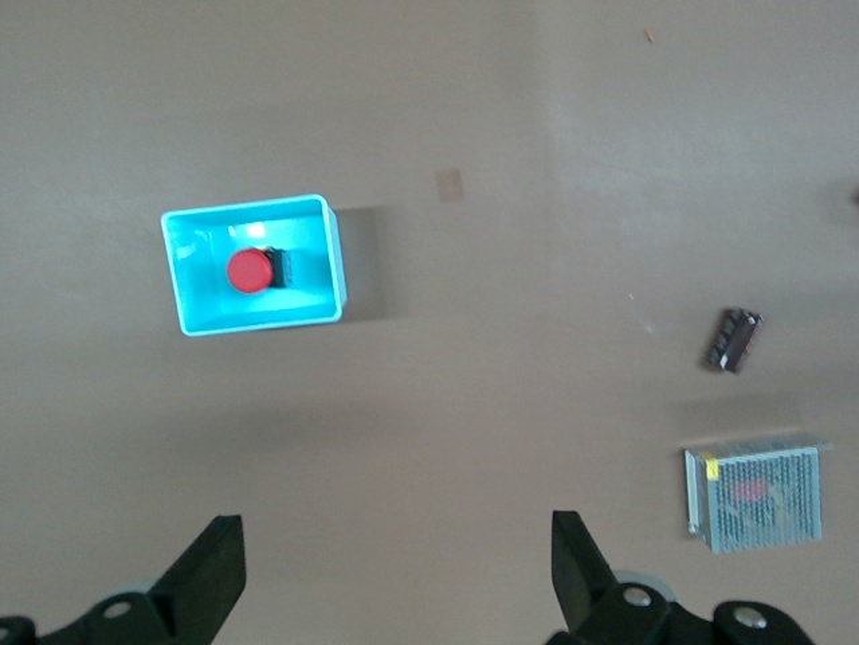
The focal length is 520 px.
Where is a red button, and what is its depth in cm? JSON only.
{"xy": [248, 268], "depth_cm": 44.6}
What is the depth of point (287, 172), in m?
0.506
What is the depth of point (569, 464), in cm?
54.8
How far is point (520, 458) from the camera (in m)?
0.548
